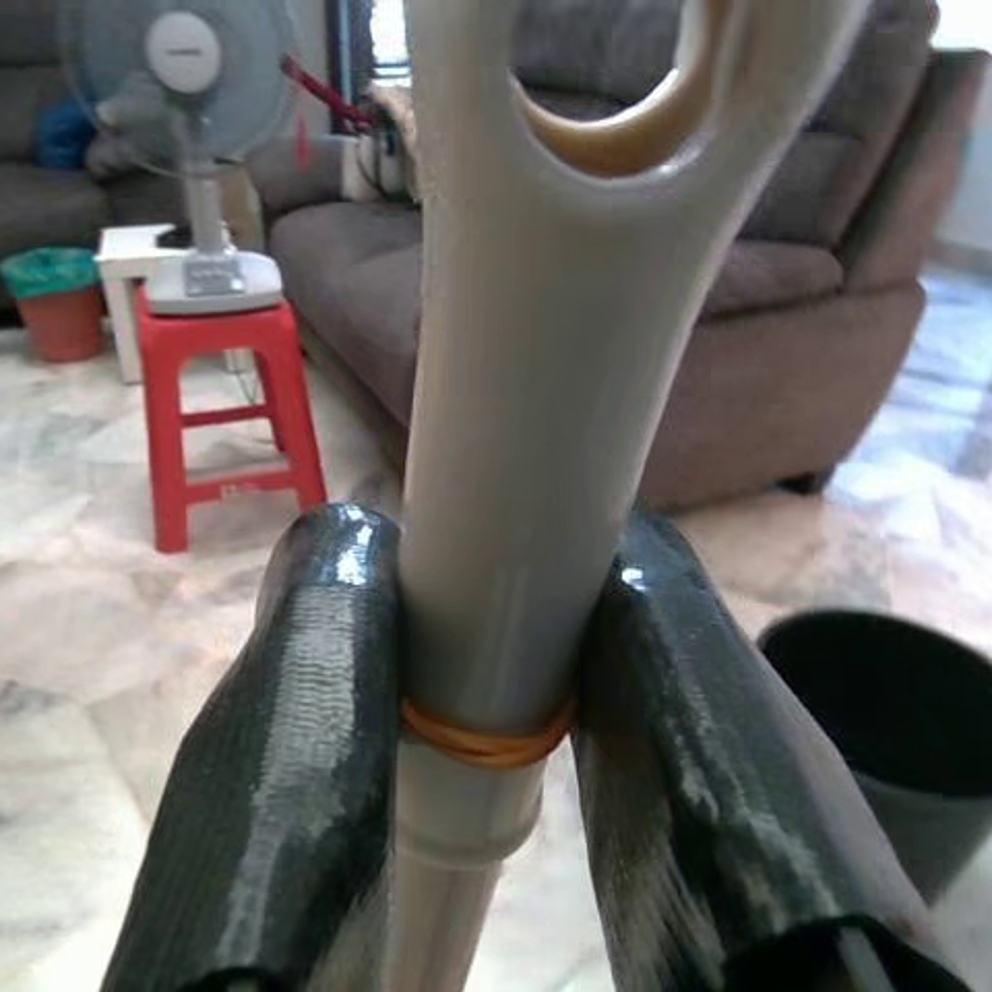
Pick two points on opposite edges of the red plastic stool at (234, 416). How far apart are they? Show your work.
Physical span ≈ 26.5 cm
Edge pixels: (147, 424), (308, 410)
Apparent span = sqrt((308 - 147)^2 + (424 - 410)^2) = 162 px
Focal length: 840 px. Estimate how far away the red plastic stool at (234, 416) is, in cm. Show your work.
Distance = focal length * physical span / apparent span = 840 * 26.5 / 162 = 137.4 cm
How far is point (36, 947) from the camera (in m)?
0.890
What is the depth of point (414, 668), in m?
0.083
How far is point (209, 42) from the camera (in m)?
1.127
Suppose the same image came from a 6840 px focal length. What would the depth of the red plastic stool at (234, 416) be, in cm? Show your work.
Distance = focal length * physical span / apparent span = 6840 * 26.5 / 162 = 1118.9 cm
